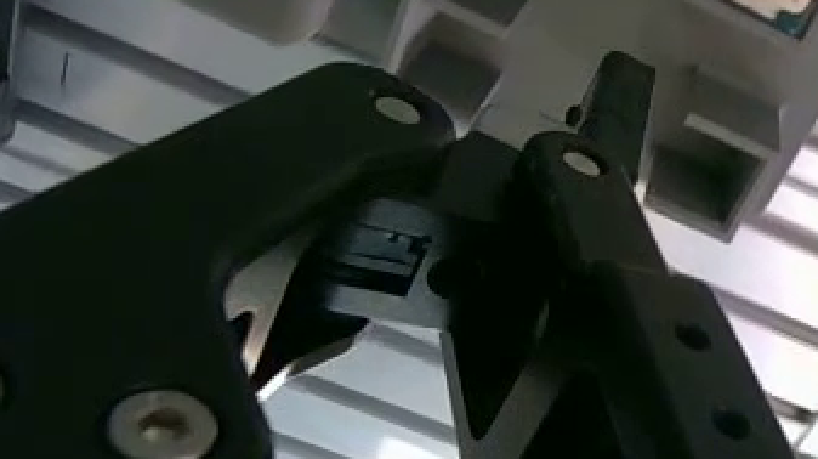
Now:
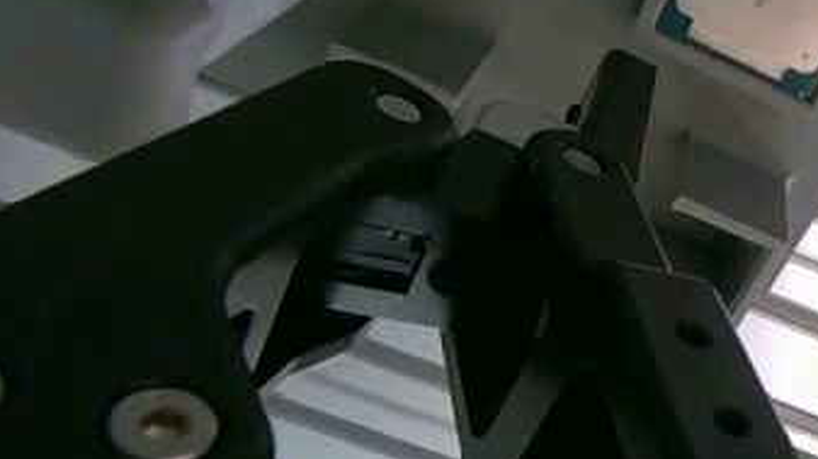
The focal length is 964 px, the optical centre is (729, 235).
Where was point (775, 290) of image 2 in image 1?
[769, 209]
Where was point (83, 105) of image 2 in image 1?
out of view
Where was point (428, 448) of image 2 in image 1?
hidden
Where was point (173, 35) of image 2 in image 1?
out of view
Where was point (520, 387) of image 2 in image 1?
on the gripper
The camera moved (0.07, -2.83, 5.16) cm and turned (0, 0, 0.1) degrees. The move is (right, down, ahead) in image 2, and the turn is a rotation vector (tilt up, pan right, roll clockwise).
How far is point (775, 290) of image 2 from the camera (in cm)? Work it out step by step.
Match in image 1: (769, 209)
Lens distortion: small
With the camera's turn undone = (769, 209) rotated by (0, 0, -0.1) degrees = (769, 209)
Shift in y = 209 - 290 = -81 px
Pixels from centre = 209 - 235 = -26 px
Depth = (focal length * move down - pixels from centre * move ahead) / shift = (964 * (-2.83) - (-26) * 5.16) / (-81) = (-2728.12 - (-134.16)) / (-81) = -2593.96 / (-81) = 32.0 cm
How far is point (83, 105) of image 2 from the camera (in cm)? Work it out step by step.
Match in image 1: out of view, so can't triangulate
Depth ≈ 13.4 cm
